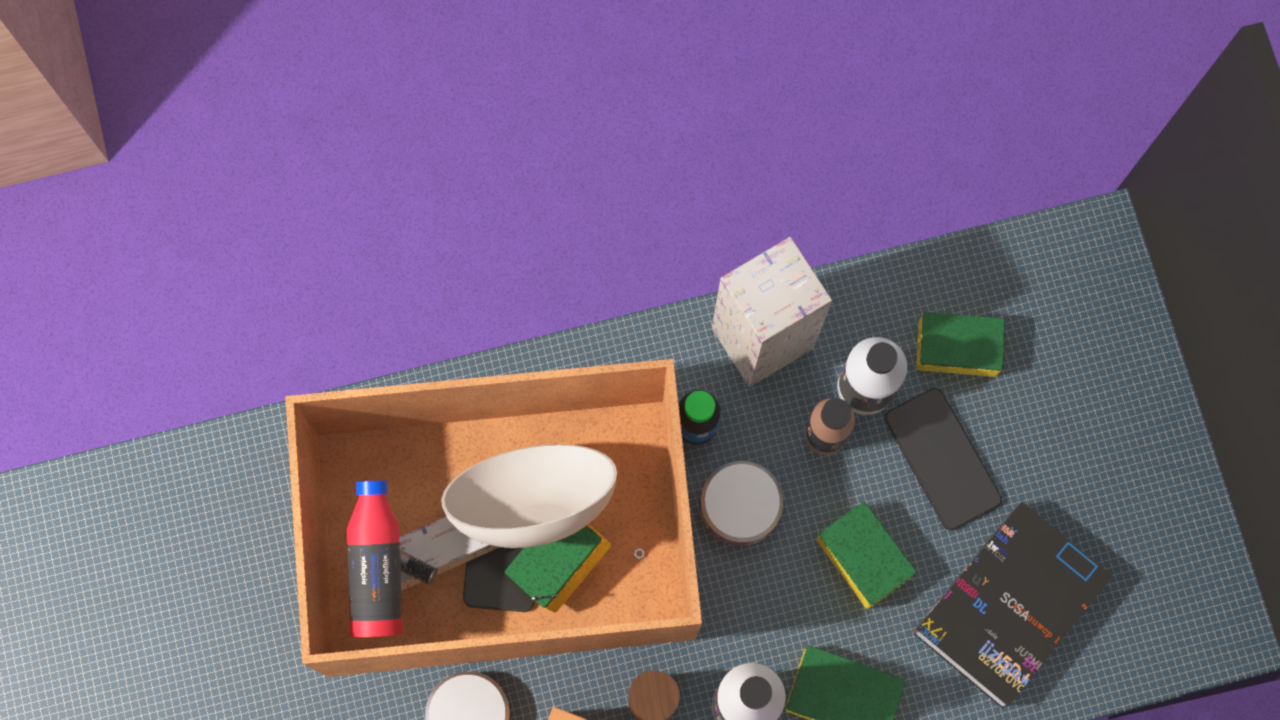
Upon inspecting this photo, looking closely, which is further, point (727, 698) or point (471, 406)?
point (471, 406)

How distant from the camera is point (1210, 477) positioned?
2157 millimetres

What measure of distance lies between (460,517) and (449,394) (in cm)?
12.3

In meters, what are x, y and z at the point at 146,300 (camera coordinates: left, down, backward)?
(0.727, -0.088, -3.013)

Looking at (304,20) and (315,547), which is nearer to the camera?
(315,547)

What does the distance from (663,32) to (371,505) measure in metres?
1.326

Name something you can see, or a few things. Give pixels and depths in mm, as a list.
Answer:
- sponge (865, 555): 2096 mm

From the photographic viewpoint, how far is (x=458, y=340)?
3004mm

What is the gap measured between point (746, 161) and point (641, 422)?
3.253 feet

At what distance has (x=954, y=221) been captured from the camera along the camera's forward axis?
3.052m

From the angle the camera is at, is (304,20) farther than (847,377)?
Yes

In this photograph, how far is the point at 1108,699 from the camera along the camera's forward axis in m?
2.104

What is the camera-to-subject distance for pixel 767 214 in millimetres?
3052

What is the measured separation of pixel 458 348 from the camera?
3.001 metres

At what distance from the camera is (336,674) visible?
81.98 inches

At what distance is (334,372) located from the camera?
2.991 metres

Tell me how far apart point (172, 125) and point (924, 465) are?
4.725 feet

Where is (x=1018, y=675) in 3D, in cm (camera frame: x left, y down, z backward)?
(-38.4, 32.0, -207.5)
